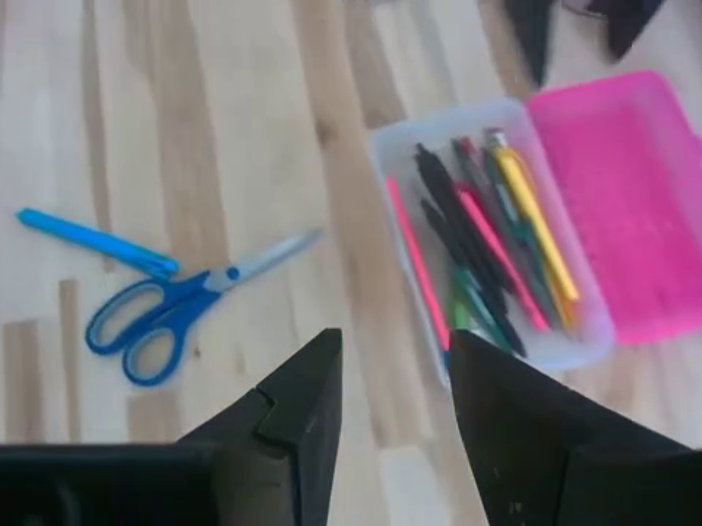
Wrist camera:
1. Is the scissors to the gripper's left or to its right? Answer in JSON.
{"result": "left"}
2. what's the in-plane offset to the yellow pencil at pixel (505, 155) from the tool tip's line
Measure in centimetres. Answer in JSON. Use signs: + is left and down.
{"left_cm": -11.5, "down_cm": -0.3}
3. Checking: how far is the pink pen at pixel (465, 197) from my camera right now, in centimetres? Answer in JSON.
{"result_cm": 38.8}
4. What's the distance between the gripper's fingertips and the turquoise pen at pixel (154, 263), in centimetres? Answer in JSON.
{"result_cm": 30.6}
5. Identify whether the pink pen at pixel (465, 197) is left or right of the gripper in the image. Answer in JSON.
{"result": "right"}
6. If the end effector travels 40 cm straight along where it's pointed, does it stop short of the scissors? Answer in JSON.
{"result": false}
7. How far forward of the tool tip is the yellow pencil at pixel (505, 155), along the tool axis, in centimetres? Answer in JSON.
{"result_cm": 30.9}
